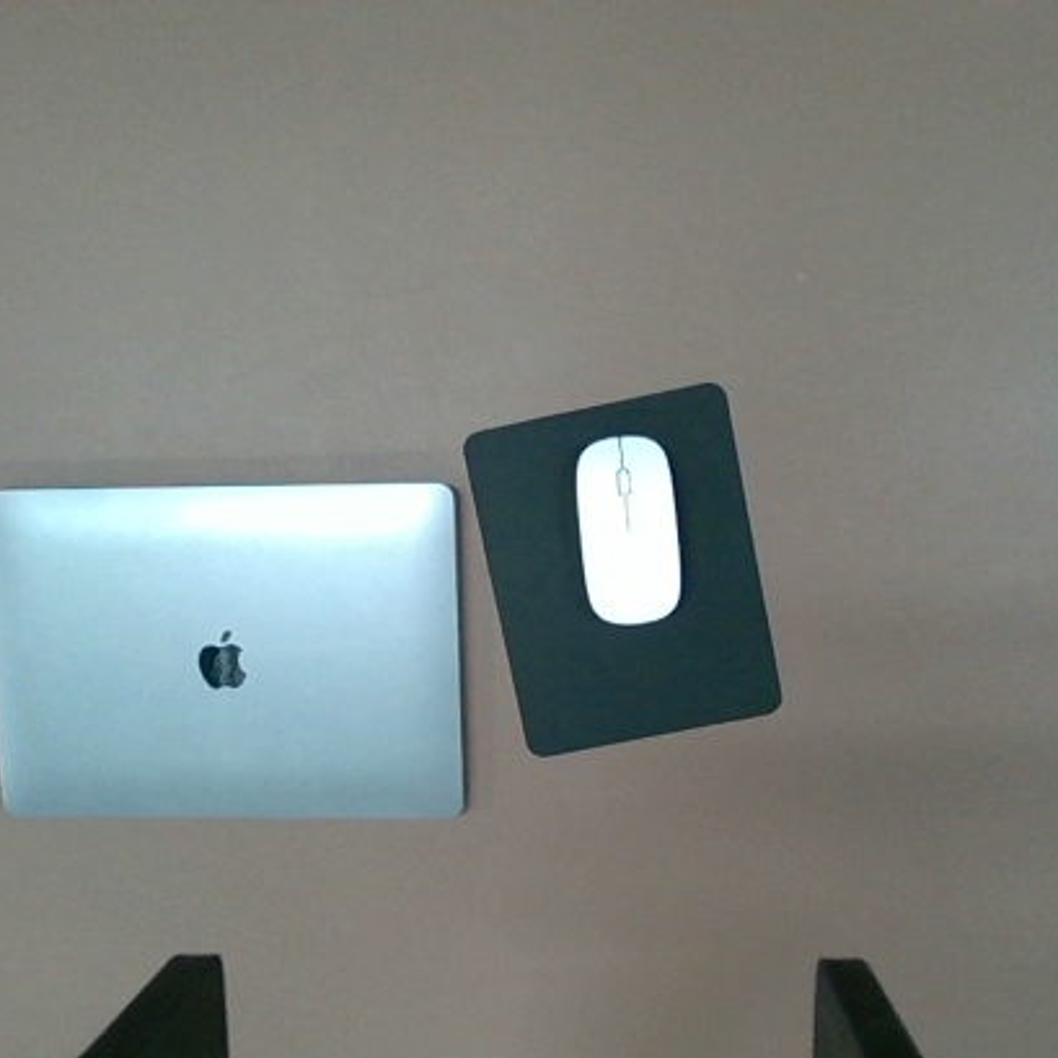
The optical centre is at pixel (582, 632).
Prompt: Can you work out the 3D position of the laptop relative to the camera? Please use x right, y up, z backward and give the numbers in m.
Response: (-0.228, -0.013, -0.632)

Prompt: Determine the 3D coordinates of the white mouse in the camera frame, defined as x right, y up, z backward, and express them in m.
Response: (0.024, 0.092, -0.597)

